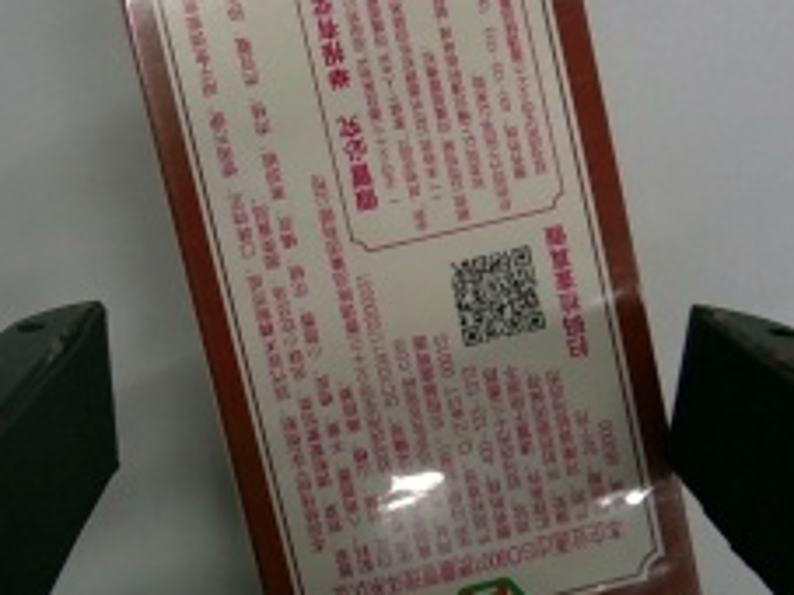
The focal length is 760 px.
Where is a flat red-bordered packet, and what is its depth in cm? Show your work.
Position in the image: (403, 288)
Edge pixels: (195, 315), (624, 212)
Size in pixels = sqrt((624 - 195)^2 + (315 - 212)^2) = 441 px
True size: about 6.0 cm
Depth = focal length * true size / size in pixels = 760 * 6.0 / 441 = 10.3 cm
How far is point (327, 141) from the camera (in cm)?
10.1
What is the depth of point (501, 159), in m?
0.102
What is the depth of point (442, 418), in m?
0.103
